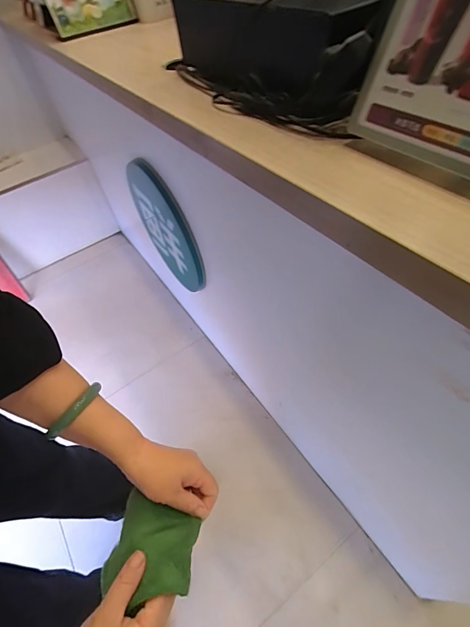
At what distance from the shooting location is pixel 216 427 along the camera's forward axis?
105.7 centimetres

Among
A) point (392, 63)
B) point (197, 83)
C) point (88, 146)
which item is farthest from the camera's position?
point (88, 146)

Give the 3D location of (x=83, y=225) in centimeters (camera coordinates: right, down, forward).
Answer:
(-70.4, -40.9, 152.0)

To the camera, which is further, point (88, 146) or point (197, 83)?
point (88, 146)

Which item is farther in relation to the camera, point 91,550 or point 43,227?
point 43,227

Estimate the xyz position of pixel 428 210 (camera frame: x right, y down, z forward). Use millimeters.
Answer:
(155, -83, 263)

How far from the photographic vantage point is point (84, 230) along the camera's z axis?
152.9cm

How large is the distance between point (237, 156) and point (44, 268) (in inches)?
56.37

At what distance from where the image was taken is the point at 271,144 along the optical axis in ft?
1.195

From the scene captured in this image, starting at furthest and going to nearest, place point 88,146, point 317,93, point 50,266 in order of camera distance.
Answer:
point 50,266
point 88,146
point 317,93

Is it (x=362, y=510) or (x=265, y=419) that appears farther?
(x=265, y=419)

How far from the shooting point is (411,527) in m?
0.793

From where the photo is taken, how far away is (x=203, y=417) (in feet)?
3.566

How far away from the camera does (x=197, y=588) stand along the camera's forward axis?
79.8 cm

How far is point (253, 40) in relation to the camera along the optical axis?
0.405 m

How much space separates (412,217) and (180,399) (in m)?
1.010

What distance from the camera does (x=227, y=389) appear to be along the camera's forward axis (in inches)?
44.33

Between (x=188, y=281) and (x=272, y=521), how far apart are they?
71.1cm

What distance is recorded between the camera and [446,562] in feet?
2.370

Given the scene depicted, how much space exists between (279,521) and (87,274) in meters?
1.242

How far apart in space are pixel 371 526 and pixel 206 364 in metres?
0.679

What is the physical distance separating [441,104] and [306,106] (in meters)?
0.138

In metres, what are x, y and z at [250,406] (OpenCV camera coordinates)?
(0.050, 0.304, 1.070)
